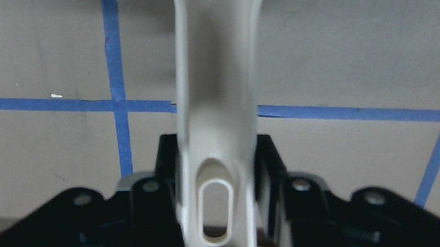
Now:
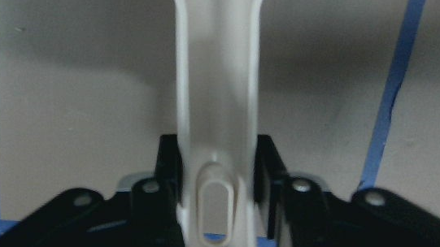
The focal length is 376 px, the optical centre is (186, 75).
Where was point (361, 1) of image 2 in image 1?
out of view
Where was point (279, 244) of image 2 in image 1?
on the gripper
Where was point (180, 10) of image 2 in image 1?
moved
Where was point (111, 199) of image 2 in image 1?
on the gripper
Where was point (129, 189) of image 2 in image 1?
on the gripper
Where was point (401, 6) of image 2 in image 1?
out of view
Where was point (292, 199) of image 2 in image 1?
on the gripper
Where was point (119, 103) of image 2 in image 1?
out of view
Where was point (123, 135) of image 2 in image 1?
out of view
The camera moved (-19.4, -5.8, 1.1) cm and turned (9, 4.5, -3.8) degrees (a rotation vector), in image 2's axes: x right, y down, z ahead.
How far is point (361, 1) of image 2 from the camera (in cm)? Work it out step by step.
Same point in image 1: out of view, so can't triangulate
Estimated depth ≈ 20.4 cm
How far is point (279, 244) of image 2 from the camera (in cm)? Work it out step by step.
Same point in image 1: it moves with the camera, so can't triangulate
Estimated depth ≈ 10.4 cm
